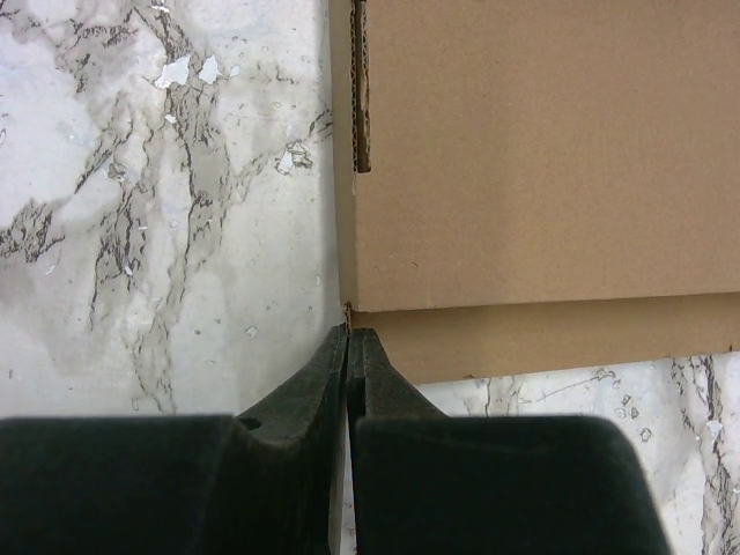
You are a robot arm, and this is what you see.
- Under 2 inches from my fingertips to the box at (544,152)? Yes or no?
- No.
